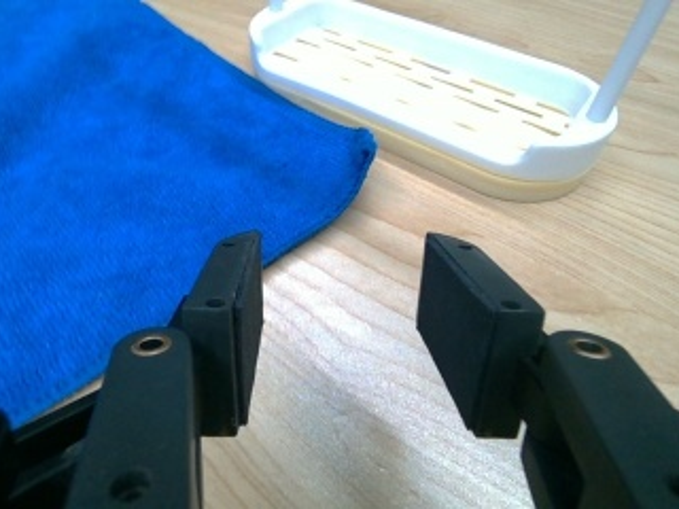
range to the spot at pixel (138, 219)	7 inches
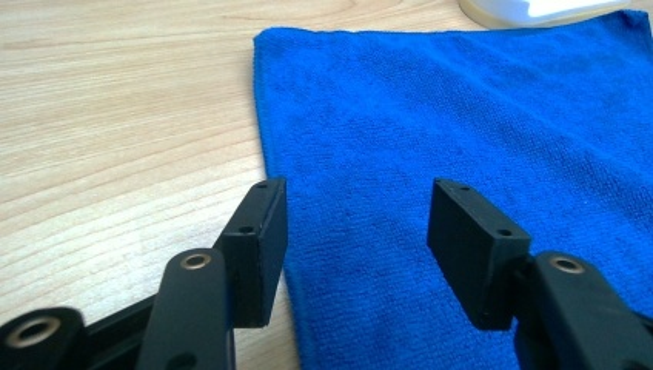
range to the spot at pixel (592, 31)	10 inches
